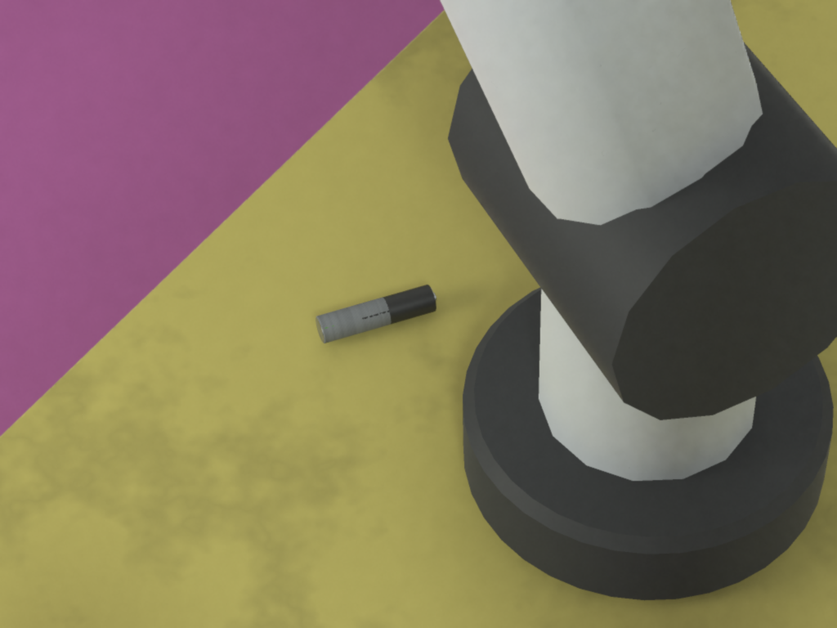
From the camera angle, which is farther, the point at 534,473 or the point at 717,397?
the point at 534,473

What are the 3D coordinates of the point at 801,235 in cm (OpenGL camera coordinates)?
(11.2, 2.3, -70.0)

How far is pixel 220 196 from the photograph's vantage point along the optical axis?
1.986m

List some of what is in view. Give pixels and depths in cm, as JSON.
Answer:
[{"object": "battery", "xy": [376, 313], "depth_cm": 88.1}]

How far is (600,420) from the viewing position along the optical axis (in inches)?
30.76

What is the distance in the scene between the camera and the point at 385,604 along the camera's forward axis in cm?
81.0

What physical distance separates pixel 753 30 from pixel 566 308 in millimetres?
304

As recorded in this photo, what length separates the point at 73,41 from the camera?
83.14 inches

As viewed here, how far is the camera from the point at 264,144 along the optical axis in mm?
2024

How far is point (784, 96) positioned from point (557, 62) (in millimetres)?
118

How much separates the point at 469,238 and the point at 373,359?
6.9 centimetres

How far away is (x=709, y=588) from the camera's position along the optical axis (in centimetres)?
80.3

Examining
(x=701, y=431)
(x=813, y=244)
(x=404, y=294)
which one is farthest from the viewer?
(x=404, y=294)

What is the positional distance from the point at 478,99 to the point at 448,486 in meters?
0.162

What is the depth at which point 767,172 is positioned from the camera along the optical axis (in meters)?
0.683

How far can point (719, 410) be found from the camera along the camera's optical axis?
29.41 inches

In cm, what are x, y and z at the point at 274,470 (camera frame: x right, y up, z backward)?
(-5.1, -5.5, -84.8)
